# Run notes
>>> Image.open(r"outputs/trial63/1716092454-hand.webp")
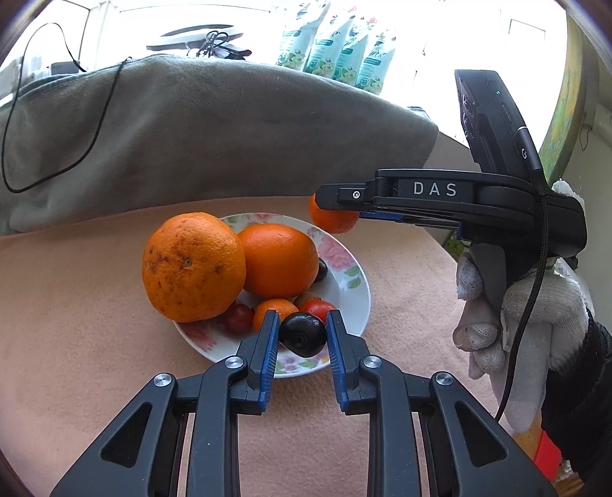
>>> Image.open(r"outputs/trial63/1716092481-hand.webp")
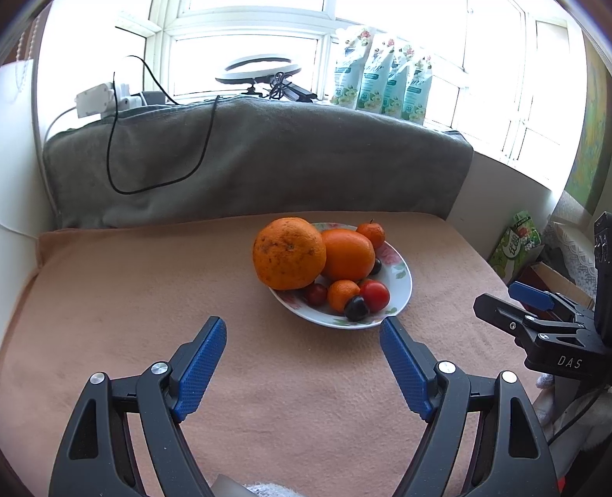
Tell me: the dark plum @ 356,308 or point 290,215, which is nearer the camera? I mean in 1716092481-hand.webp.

The closer one is the dark plum @ 356,308.

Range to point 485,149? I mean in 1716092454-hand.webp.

I'd say 9.8 cm.

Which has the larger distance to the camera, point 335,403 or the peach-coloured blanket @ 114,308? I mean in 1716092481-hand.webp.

The peach-coloured blanket @ 114,308 is further.

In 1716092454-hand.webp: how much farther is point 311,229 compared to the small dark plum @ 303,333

I'd say 15.3 cm.

